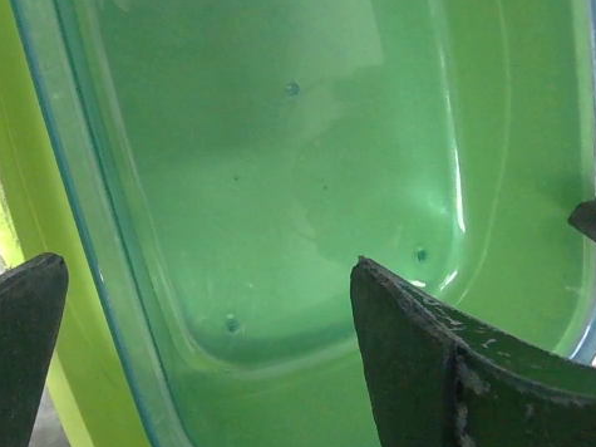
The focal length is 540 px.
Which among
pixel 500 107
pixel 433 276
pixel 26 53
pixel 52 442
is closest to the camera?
pixel 26 53

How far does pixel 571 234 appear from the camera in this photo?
0.991 ft

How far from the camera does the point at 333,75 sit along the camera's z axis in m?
0.32

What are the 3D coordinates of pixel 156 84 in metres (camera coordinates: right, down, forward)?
(-0.074, -0.072, 0.274)

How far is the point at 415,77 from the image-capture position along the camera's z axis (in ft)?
1.11

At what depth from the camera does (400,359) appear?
109 mm

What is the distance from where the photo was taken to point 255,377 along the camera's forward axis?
31.5cm

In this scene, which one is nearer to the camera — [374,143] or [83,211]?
[83,211]

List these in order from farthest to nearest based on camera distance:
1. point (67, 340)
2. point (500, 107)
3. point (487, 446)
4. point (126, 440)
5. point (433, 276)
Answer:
point (433, 276), point (500, 107), point (126, 440), point (67, 340), point (487, 446)

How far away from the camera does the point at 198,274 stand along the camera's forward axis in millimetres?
301

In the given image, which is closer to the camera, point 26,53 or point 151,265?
point 26,53

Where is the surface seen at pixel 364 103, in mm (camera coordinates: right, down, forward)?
(38, -71, 326)

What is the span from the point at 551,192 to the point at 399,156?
85 millimetres

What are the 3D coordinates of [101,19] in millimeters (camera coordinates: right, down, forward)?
(-99, -102, 257)

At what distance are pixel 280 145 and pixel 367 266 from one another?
0.18 meters

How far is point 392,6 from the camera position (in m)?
0.32

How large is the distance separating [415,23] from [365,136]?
75 millimetres

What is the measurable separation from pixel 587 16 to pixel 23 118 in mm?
255

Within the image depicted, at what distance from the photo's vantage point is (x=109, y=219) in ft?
0.62

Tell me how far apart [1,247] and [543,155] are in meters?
0.27

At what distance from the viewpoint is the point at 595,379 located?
75 mm

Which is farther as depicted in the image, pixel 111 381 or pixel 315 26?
pixel 315 26

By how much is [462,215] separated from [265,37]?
168 millimetres
